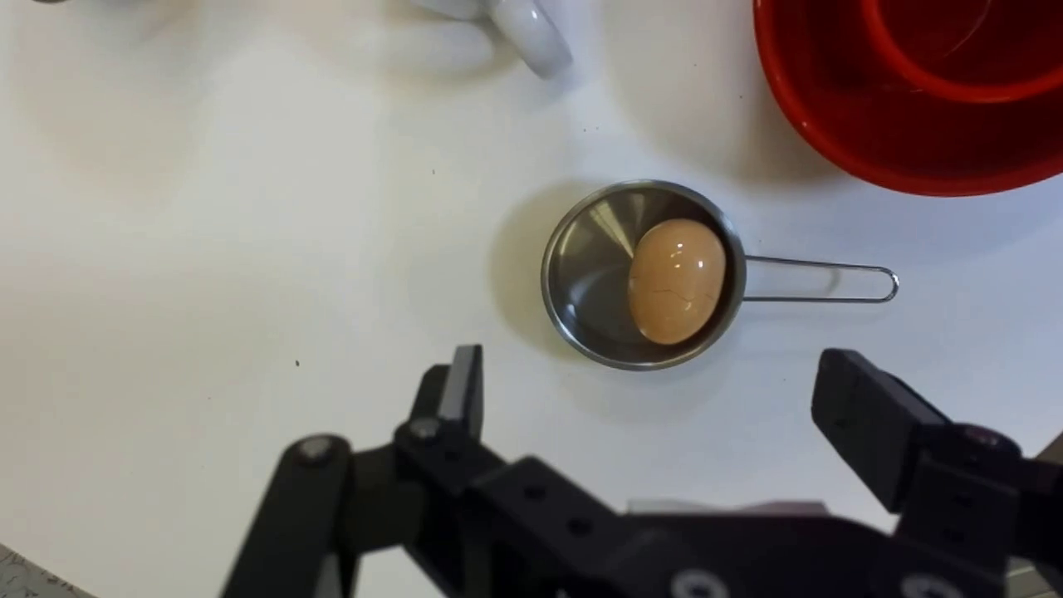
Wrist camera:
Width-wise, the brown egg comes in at 1.7 inches.
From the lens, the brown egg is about 11.0 inches away.
